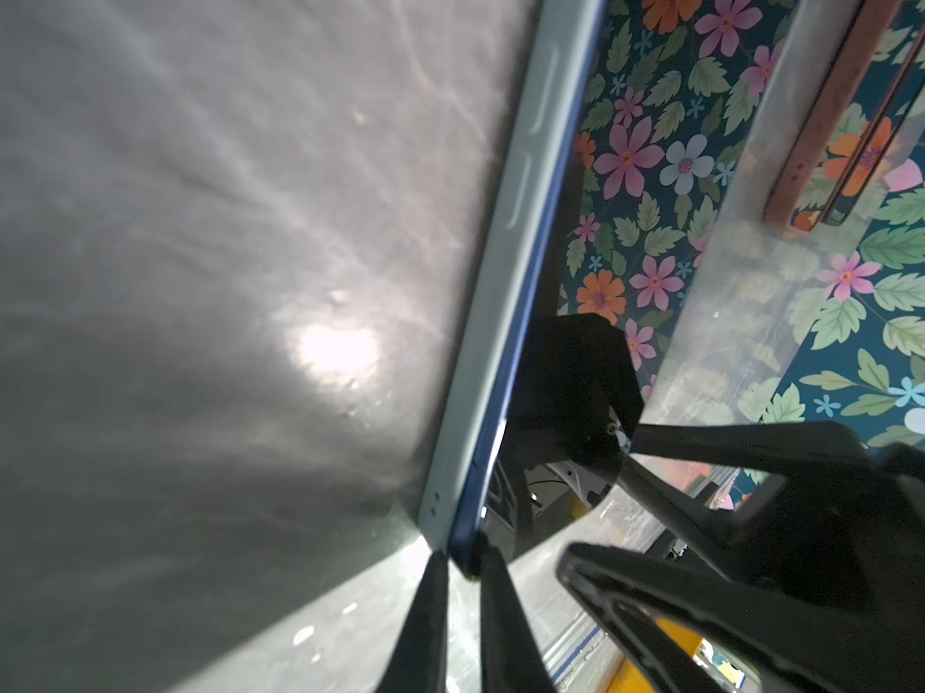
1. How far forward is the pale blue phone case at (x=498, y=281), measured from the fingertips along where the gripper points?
In the pointing direction, the distance still to close between the jaws and the pale blue phone case at (x=498, y=281) is 1 centimeter.
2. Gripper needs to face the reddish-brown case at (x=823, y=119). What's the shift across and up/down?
The end effector points straight at the reddish-brown case at (x=823, y=119) after shifting 15 centimeters to the right and 10 centimeters up.
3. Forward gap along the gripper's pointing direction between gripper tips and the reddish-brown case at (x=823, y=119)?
The forward distance from the fingertips along the gripper's pointing direction to the reddish-brown case at (x=823, y=119) is 12 centimeters.
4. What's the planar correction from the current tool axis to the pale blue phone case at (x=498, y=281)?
In its own frame, the gripper should go toward the pale blue phone case at (x=498, y=281) by 1 centimeter to the right and 7 centimeters up.
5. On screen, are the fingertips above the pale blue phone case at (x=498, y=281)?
No.
